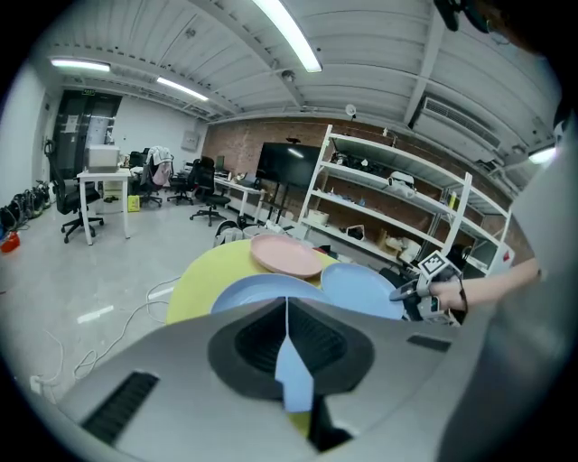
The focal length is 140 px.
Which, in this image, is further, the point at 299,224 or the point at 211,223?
the point at 211,223

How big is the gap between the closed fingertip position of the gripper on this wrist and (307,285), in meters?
0.208

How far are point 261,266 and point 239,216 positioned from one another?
207.7cm

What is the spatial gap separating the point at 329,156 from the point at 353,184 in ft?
2.147

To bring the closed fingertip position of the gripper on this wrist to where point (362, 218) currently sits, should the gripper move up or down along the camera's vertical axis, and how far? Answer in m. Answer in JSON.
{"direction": "up", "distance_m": 0.248}

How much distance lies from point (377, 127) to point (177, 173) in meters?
5.395

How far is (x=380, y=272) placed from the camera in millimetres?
1314

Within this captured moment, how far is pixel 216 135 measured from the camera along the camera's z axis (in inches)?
143.07

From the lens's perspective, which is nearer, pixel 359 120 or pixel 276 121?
pixel 359 120

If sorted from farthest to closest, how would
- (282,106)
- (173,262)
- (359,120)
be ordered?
(282,106) → (359,120) → (173,262)

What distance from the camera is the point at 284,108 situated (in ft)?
7.609

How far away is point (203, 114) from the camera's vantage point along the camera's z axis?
10.490 ft

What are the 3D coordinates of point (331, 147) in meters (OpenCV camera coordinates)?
(0.804, -1.479, 2.134)

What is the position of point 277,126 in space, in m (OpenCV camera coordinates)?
(-0.198, -2.331, 2.614)

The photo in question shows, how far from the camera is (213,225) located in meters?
2.253

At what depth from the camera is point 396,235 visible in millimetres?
1832

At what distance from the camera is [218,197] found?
7.728 ft

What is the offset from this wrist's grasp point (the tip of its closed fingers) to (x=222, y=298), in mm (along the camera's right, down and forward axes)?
(-113, 59, 89)

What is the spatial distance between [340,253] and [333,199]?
3.477 ft

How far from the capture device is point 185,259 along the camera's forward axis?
1.237 metres

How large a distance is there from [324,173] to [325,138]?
0.693 m

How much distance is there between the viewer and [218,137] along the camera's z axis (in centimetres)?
359.3

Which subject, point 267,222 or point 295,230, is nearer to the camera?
point 267,222

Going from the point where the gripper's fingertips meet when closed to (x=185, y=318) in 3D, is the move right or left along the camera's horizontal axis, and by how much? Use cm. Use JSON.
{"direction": "left", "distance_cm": 16.7}

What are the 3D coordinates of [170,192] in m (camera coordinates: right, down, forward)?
(-3.461, -1.133, 3.255)

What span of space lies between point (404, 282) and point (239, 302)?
154.0cm

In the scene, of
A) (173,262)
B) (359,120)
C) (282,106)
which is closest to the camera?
(173,262)
